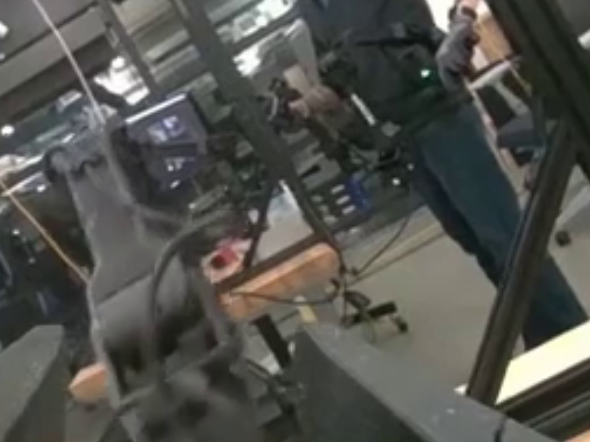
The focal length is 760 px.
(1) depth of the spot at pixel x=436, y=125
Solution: 221 cm.
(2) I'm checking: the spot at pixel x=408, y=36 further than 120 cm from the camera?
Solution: Yes.
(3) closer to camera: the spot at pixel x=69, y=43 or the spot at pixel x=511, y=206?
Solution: The spot at pixel x=511, y=206.
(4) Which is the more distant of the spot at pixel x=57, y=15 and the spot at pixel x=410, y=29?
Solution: The spot at pixel x=57, y=15.
